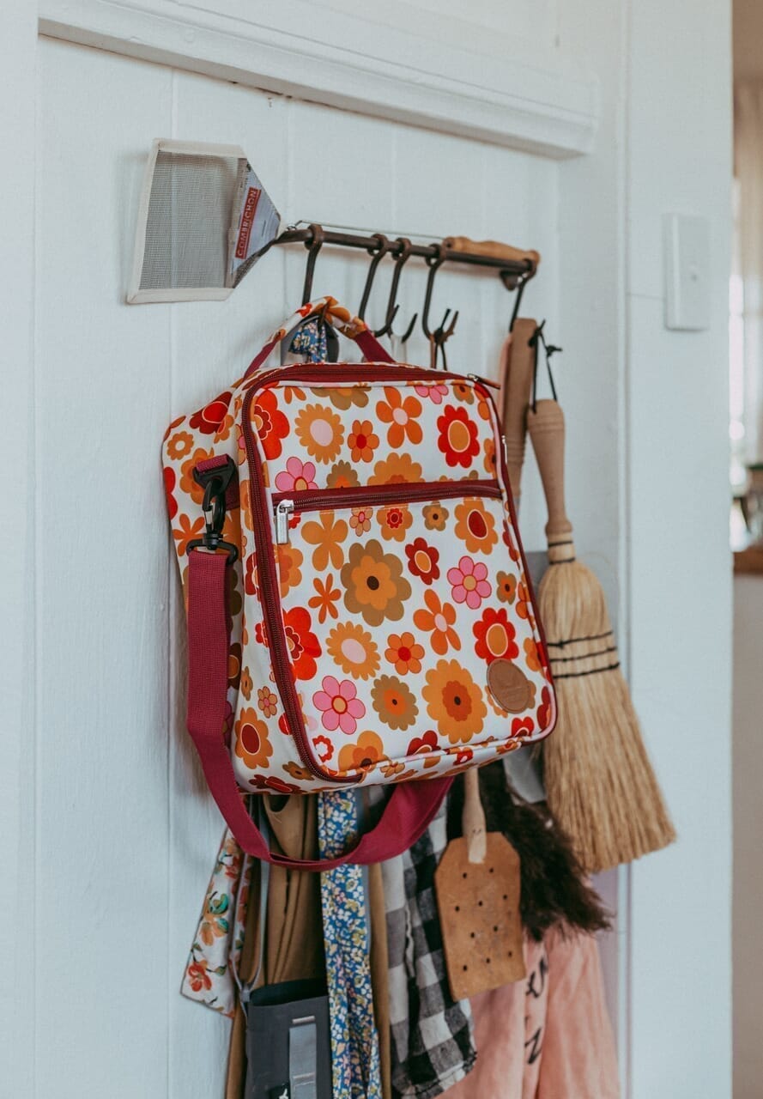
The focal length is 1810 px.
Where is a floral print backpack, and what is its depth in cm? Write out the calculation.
Location: (351, 588)
Edge pixels: (325, 298), (378, 860)
Size in the image = √((378 - 325)² + (860 - 298)²) = 564 px
True size ≈ 39.7 cm
Distance from the camera = focal length · true size / size in the image = 1810 · 39.7 / 564 = 127.4 cm
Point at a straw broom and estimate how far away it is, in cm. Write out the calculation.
Location: (590, 694)
Edge pixels: (537, 403), (616, 865)
Size in the image = √((616 - 537)² + (865 - 403)²) = 469 px
True size ≈ 39.0 cm
Distance from the camera = focal length · true size / size in the image = 1810 · 39.0 / 469 = 150.5 cm
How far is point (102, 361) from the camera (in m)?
1.28
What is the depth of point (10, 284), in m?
1.18
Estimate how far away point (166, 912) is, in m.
1.34
